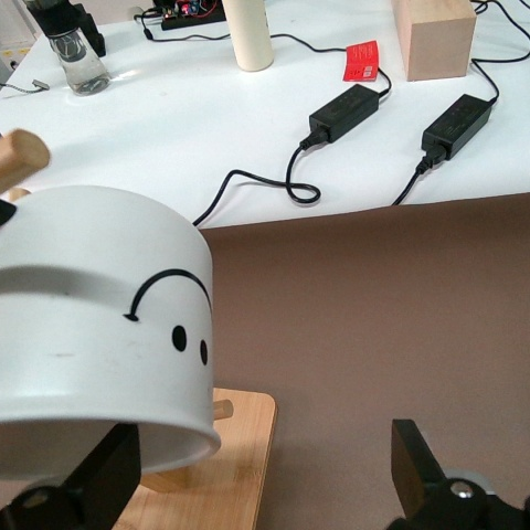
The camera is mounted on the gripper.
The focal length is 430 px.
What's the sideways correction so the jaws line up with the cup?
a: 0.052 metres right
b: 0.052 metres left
b
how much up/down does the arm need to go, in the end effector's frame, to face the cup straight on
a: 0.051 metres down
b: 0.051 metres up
b
